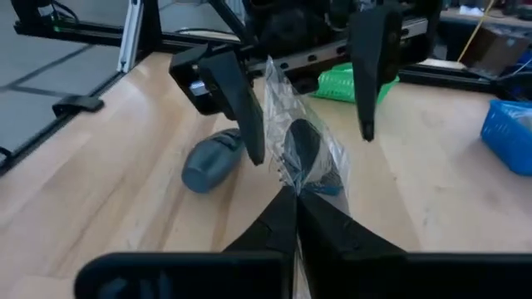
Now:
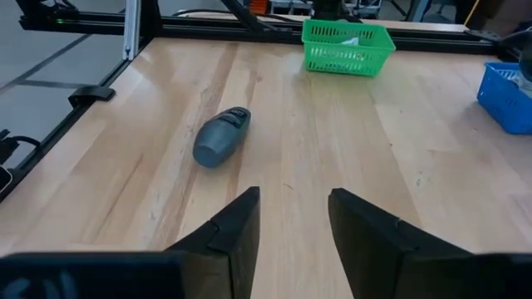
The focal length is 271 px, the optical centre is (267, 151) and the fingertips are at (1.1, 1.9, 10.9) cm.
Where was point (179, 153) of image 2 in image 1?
[167, 175]
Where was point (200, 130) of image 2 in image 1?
[192, 152]
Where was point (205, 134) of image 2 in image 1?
[197, 155]
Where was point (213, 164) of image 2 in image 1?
[202, 189]
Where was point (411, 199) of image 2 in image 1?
[417, 238]
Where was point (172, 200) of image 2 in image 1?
[154, 227]
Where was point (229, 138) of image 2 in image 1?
[222, 161]
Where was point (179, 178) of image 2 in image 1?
[163, 202]
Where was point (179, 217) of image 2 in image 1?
[159, 246]
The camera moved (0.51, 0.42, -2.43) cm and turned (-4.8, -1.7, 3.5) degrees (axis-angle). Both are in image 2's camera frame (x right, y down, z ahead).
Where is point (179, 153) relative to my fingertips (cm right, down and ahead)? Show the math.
In image 1: (167, 175)
Lens distortion: small
With the camera's turn undone = (167, 175) rotated by (4.8, 1.7, -3.5) degrees = (177, 158)
Disparity in y = 158 − 153 = 5 px, too small to triangulate
Depth ≈ 31.8 cm
Right of the camera = (x − centre x) × depth / focal length = (179 − 267) × 31.8 / 271 = -10.3 cm
Down from the camera = (y − centre y) × depth / focal length = (153 − 151) × 31.8 / 271 = 0.2 cm
Offset = (right, down, depth) − fingertips = (-10.3, 0.2, 31.8) − (1.1, 1.9, 10.9) = (-11.4, -1.7, 20.9) cm
Between the fingers? no
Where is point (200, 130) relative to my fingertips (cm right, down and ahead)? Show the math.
In image 1: (192, 152)
Lens distortion: small
With the camera's turn undone = (192, 152) rotated by (4.8, 1.7, -3.5) degrees = (200, 134)
Disparity in y = 134 − 130 = 4 px, too small to triangulate
Depth ≈ 28.8 cm
Right of the camera = (x − centre x) × depth / focal length = (200 − 267) × 28.8 / 271 = -7.1 cm
Down from the camera = (y − centre y) × depth / focal length = (130 − 151) × 28.8 / 271 = -2.2 cm
Offset = (right, down, depth) − fingertips = (-7.1, -2.2, 28.8) − (1.1, 1.9, 10.9) = (-8.2, -4.1, 17.9) cm
Between the fingers? no
